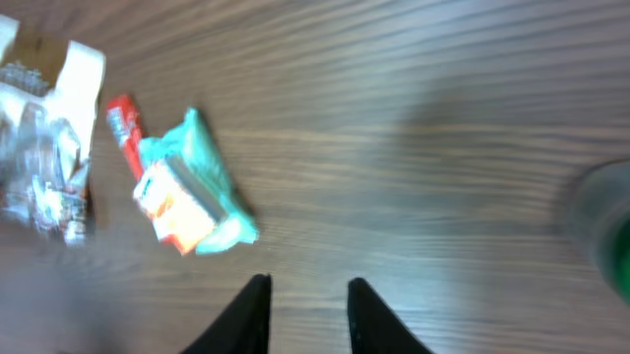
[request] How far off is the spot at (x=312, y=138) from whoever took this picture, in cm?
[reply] 26.4 cm.
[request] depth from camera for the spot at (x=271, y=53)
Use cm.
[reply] 25.4 cm.
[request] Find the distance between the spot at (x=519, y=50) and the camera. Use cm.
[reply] 20.1 cm.
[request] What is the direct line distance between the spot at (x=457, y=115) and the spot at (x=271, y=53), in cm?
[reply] 14.8 cm.
